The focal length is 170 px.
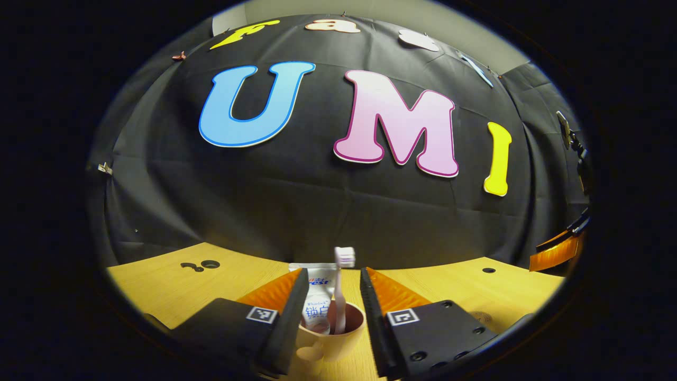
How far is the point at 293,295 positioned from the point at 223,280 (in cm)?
32.4

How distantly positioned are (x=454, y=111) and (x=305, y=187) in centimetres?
50.7

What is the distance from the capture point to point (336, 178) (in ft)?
1.254

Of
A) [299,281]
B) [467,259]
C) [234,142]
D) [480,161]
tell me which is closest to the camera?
[299,281]

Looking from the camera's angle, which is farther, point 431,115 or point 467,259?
point 467,259

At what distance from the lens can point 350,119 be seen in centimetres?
35.5

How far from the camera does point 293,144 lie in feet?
1.178

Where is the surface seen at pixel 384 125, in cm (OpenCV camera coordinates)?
(11.0, -18.6, 35.8)

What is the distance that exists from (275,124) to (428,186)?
411mm

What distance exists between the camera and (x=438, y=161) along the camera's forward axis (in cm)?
38.0

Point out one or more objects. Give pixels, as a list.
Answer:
- tan cup [330, 341]
- white toothbrush [340, 306]
- toothpaste tube [316, 296]
- wooden desktop [159, 286]

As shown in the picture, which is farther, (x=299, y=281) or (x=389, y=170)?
(x=389, y=170)

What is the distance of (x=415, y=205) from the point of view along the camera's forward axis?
1.300 feet

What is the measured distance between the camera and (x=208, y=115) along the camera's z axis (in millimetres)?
303

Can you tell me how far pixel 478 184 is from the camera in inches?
15.61

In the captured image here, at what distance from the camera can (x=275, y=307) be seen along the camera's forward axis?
0.225 ft

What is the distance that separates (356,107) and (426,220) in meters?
0.370

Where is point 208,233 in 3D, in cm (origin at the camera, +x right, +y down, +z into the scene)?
(-41.0, 13.8, 41.2)
